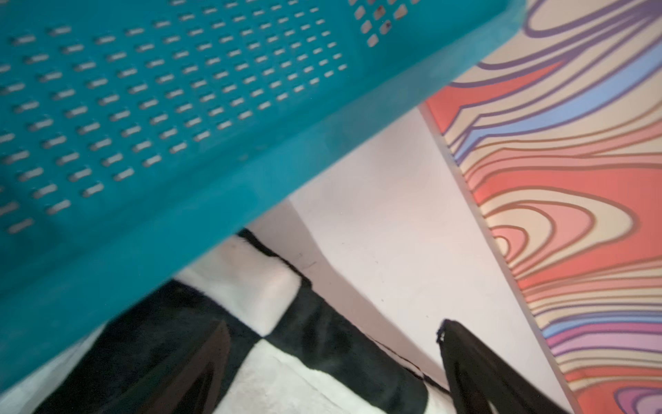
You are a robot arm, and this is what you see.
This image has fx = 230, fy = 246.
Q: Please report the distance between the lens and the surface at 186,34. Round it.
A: 0.14m from the camera.
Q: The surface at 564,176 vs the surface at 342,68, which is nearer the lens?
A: The surface at 342,68 is the nearer one.
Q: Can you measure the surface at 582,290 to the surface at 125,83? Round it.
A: They're about 0.46m apart.
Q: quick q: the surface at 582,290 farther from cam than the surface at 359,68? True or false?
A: True.
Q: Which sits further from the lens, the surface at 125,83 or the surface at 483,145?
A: The surface at 483,145 is farther.
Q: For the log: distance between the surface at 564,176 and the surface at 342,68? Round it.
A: Close to 0.23m.
